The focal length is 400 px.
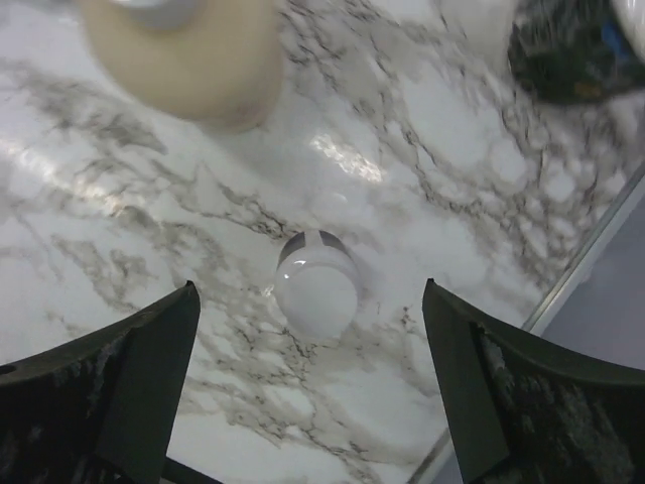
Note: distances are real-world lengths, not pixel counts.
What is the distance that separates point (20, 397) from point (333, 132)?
0.24m

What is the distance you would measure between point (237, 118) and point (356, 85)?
3.83 inches

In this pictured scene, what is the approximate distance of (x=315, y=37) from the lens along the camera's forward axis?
0.26 meters

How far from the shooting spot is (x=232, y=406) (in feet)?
1.01

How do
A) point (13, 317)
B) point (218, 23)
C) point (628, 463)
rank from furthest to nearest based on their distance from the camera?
point (13, 317), point (218, 23), point (628, 463)

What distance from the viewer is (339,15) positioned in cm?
26.0

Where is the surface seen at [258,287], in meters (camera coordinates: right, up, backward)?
(-0.049, -0.032, -0.290)

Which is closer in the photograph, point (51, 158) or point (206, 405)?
point (51, 158)

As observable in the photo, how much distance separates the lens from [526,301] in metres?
0.31

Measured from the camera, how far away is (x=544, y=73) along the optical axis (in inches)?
9.50

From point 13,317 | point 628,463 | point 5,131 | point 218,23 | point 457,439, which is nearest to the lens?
point 628,463

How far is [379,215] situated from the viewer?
0.941ft

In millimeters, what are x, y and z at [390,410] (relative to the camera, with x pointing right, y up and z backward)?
(52, -134, -317)

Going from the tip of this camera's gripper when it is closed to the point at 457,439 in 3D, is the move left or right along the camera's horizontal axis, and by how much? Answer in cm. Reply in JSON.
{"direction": "right", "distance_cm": 4.4}

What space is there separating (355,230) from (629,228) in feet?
0.71

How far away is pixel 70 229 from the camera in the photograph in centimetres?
27.3

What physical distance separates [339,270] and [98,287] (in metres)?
0.19

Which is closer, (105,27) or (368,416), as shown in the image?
(105,27)

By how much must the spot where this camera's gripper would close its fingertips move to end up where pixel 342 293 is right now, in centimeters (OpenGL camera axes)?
(1.5, -0.6, -5.5)

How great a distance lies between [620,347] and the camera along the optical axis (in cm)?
28.1

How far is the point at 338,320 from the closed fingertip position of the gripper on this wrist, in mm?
62

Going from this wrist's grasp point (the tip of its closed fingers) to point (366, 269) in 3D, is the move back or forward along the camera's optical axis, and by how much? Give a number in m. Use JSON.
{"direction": "forward", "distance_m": 0.145}

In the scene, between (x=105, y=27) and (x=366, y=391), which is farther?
(x=366, y=391)

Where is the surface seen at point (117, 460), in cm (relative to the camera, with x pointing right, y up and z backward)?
(-4.8, -5.0, -9.1)

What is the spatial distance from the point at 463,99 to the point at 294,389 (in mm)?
248

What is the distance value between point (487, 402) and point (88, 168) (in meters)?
0.28

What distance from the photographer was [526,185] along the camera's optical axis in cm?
29.0
